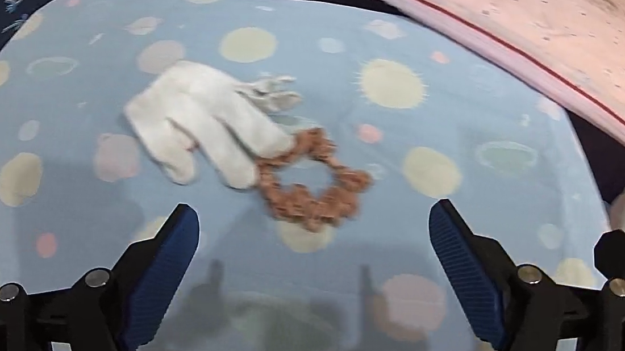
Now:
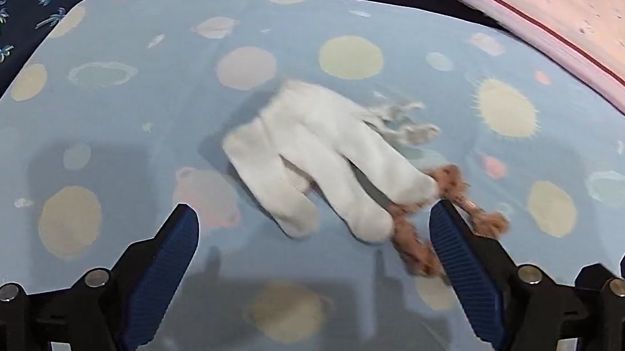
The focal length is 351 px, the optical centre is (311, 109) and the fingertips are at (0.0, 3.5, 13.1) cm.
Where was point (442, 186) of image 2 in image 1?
[306, 145]
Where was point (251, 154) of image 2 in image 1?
[145, 116]
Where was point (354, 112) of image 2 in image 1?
[229, 84]
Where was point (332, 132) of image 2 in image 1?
[208, 99]
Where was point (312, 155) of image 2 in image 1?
[194, 119]
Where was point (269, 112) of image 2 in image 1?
[158, 83]
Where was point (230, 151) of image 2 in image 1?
[130, 114]
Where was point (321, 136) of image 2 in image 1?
[200, 102]
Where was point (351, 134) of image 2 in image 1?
[223, 101]
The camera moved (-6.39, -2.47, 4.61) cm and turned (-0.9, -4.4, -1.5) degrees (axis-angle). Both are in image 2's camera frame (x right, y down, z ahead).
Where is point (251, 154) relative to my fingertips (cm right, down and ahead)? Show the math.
In image 1: (145, 116)
Lens distortion: too large to triangulate
Estimated depth: about 17.9 cm
Right of the camera = (x - centre x) * depth / focal length = (251 - 311) * 17.9 / 351 = -3.1 cm
Down from the camera = (y - centre y) * depth / focal length = (154 - 109) * 17.9 / 351 = 2.3 cm
Offset = (right, down, depth) - fingertips = (-3.1, 2.3, 17.9) - (0.0, 3.5, 13.1) = (-3.1, -1.2, 4.8) cm
Would the fingertips close on that exact spot? no
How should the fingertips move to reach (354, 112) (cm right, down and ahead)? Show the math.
In image 1: (229, 84)
Lens distortion: small
Corrected for the turn = (229, 84) rotated by (0.9, 4.4, 1.5) degrees = (258, 77)
Parallax in x = 258 - 354 = -96 px
Pixels from centre = 258 - 311 = -53 px
Depth = (focal length * move right - pixels from centre * move ahead) / parallax = (351 * (-6.39) - (-53) * 4.61) / (-96) = (-2242.89 - (-244.33)) / (-96) = -1998.56 / (-96) = 20.8 cm
Right of the camera = (x - centre x) * depth / focal length = (354 - 311) * 20.8 / 351 = 2.5 cm
Down from the camera = (y - centre y) * depth / focal length = (112 - 109) * 20.8 / 351 = 0.2 cm
Offset = (right, down, depth) - fingertips = (2.5, 0.2, 20.8) - (0.0, 3.5, 13.1) = (2.5, -3.3, 7.7) cm
Would the fingertips close on that exact spot? no
